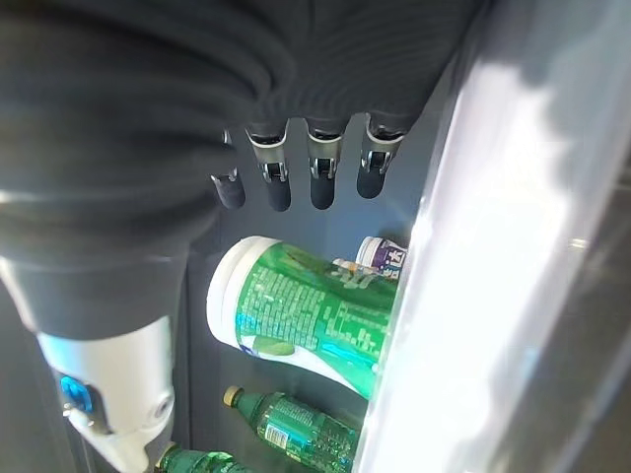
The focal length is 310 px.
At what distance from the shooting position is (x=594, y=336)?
0.09 meters

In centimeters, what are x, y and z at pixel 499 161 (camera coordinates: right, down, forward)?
(5.8, -2.6, 9.1)

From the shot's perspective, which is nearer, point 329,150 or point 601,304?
point 601,304

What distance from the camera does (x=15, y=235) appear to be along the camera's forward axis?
4.8cm

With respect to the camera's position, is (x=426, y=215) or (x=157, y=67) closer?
(x=157, y=67)

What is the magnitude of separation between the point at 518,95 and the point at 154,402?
0.12 m

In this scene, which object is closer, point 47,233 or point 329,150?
point 47,233

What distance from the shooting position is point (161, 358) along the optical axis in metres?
0.07

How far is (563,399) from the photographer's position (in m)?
0.09

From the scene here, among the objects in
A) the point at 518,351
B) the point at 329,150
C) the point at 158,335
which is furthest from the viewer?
the point at 329,150

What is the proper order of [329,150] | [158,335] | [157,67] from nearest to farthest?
[157,67], [158,335], [329,150]

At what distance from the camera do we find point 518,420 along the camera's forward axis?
0.09 meters

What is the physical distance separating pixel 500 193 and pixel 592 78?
3.2 centimetres

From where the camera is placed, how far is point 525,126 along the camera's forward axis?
0.09m

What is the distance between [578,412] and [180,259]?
0.13 m

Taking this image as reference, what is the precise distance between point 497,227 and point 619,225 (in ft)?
0.10

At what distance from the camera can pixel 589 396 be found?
0.10 meters

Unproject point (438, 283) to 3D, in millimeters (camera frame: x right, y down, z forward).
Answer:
(46, 10, 104)

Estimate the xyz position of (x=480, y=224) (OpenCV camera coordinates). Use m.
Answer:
(0.055, -0.009, 0.095)

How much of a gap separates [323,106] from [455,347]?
3.16 inches

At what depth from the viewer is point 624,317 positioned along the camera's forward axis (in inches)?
3.63

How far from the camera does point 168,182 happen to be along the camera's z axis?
5.3 centimetres
